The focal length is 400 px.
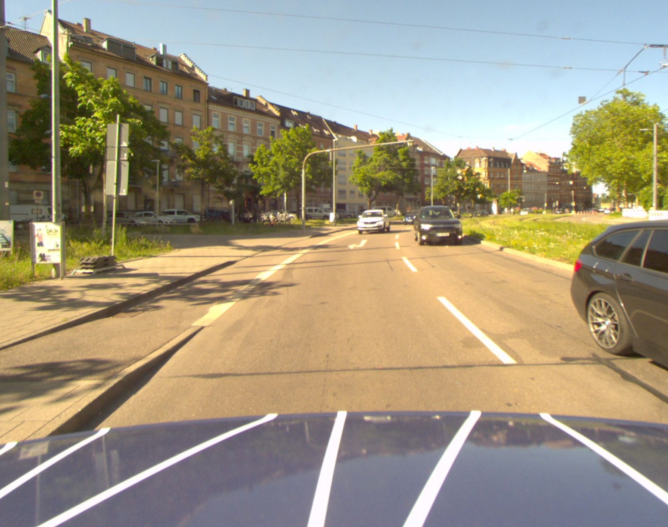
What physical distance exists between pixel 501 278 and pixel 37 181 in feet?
144

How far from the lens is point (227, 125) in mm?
53247

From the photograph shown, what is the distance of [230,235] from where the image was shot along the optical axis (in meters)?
24.2

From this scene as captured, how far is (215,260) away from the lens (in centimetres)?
1374

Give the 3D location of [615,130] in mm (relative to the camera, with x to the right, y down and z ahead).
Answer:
(37232, -17579, 49549)

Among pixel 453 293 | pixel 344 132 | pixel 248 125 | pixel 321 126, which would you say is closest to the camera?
pixel 453 293

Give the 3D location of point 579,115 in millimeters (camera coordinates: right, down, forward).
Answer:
(35637, -21412, 54143)

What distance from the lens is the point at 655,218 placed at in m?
26.2

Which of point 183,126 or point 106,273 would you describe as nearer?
point 106,273

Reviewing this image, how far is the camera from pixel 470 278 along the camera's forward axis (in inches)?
364

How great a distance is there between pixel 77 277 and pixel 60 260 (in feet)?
2.16

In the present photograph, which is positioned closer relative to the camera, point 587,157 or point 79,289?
point 79,289

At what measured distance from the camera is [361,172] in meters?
57.8

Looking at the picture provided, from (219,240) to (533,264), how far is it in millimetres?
15784

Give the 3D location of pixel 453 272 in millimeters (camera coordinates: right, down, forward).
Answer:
(3059, 191, 10107)

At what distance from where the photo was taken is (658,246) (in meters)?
3.58

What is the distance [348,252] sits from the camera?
1585 centimetres

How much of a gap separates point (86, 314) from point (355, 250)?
10.7 meters

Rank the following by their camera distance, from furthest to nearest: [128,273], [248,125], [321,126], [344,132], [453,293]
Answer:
[344,132]
[321,126]
[248,125]
[128,273]
[453,293]

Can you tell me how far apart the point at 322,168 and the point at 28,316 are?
122ft

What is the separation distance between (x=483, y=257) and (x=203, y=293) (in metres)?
8.69

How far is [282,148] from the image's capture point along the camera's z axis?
40291 millimetres

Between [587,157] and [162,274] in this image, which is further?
[587,157]
